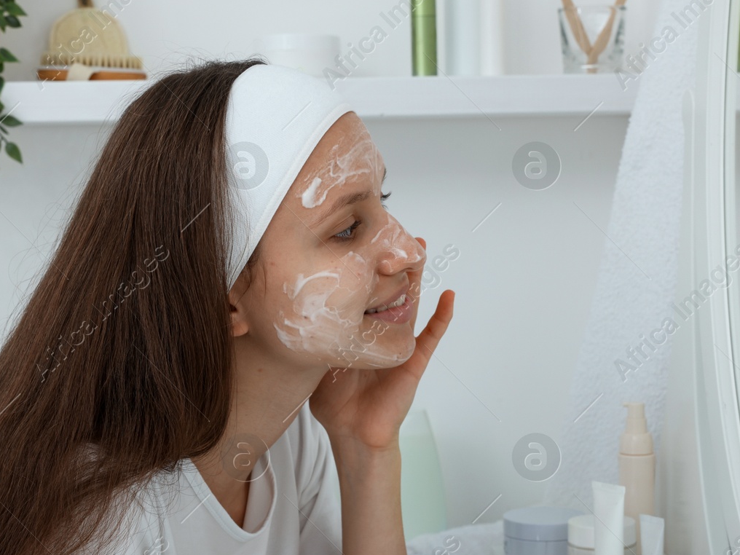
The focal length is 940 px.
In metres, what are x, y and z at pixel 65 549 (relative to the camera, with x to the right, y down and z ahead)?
(-0.20, 0.18, 0.63)

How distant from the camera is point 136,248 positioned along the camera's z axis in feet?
2.26

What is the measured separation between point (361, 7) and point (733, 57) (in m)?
0.72

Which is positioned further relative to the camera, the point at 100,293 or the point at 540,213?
the point at 540,213

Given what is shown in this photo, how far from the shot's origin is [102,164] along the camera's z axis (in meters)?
0.72

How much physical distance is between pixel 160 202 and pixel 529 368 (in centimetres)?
90

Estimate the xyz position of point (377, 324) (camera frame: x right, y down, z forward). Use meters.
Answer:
(0.01, 0.04, 0.76)

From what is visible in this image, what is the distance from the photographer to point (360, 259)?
28.4 inches

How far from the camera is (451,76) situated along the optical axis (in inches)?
52.1

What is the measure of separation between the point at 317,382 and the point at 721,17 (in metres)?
0.49

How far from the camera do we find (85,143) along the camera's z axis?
4.68ft

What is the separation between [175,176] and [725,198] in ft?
1.59

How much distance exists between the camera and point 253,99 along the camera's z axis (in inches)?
28.0

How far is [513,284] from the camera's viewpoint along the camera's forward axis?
4.77 ft

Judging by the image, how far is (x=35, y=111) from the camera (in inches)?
50.8

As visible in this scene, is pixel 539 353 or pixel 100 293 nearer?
pixel 100 293

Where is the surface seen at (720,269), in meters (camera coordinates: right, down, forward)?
(0.31, -0.01, 0.83)

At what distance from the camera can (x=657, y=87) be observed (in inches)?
42.6

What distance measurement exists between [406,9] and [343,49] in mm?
114

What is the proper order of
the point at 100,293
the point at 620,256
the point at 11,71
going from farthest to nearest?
the point at 11,71 > the point at 620,256 > the point at 100,293

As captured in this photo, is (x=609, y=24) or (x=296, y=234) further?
(x=609, y=24)

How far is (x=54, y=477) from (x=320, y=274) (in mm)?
236

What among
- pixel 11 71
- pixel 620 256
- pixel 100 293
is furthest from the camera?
pixel 11 71
